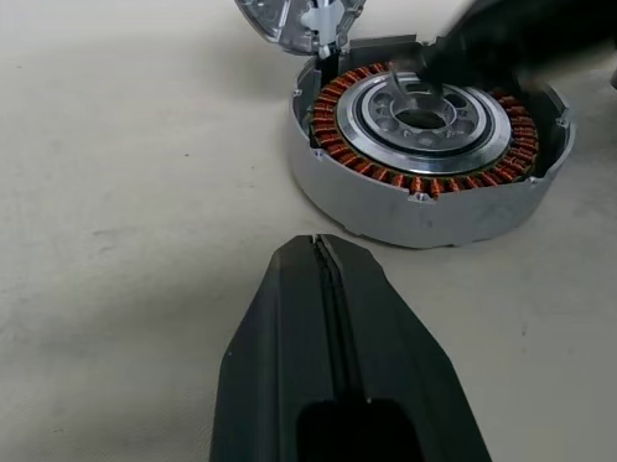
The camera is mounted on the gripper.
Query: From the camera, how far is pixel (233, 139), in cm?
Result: The depth is 19.4 centimeters.
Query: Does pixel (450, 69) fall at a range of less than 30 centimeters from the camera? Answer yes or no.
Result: yes
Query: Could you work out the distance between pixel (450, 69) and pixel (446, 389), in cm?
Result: Best guess: 12.1 centimeters.
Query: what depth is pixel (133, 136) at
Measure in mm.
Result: Roughly 193 millimeters from the viewpoint.
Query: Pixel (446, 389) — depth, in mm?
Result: It's roughly 66 millimeters from the lens.
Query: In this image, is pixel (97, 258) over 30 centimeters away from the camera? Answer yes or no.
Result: no
